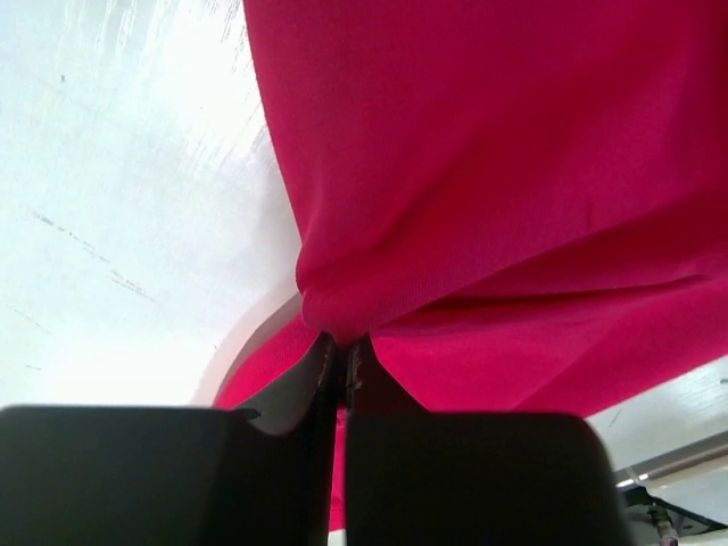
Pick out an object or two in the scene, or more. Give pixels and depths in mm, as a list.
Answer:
- magenta t-shirt (488, 170): 120 mm

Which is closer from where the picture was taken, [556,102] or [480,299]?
[556,102]

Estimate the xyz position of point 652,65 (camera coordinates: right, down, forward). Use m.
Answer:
(0.068, -0.050, 0.104)

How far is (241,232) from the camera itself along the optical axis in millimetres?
143

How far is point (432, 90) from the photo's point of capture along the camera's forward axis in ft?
0.36

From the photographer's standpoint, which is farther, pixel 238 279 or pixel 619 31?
pixel 238 279

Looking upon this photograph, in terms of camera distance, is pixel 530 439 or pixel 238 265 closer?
pixel 530 439

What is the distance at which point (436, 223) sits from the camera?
0.419 feet

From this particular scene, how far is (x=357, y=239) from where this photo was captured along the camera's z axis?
13.4 centimetres

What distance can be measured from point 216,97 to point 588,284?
0.12m

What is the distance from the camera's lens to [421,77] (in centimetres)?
10.7

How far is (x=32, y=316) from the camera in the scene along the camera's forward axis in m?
0.17

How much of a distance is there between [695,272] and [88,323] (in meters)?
0.22

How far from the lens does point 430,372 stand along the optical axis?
0.17 meters

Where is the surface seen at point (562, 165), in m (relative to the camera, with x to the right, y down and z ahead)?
(0.053, -0.030, 0.118)

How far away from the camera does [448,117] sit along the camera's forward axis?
11.3 centimetres

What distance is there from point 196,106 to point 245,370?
110 mm

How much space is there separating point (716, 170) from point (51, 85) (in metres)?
0.18
